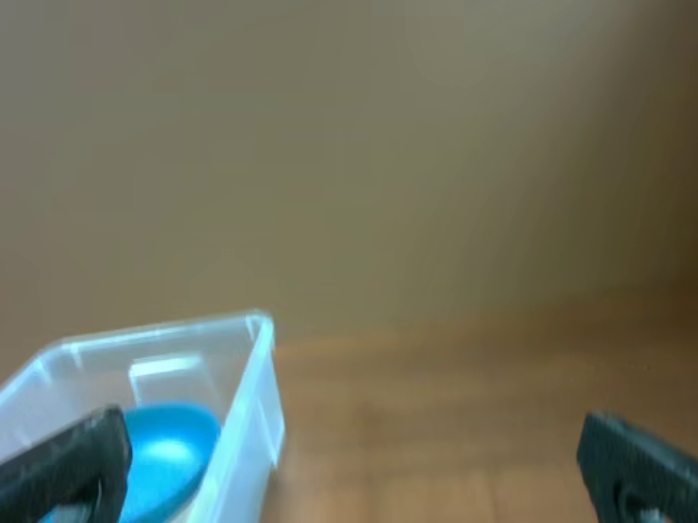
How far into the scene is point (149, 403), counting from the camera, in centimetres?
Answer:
around 55.0 centimetres
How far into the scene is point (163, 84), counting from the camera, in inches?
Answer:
around 22.9 inches
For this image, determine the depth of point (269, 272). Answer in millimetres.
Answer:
around 676 millimetres
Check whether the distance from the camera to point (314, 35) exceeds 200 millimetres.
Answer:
yes
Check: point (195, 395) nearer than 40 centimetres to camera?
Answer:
no
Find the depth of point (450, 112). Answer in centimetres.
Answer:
around 58.8 centimetres
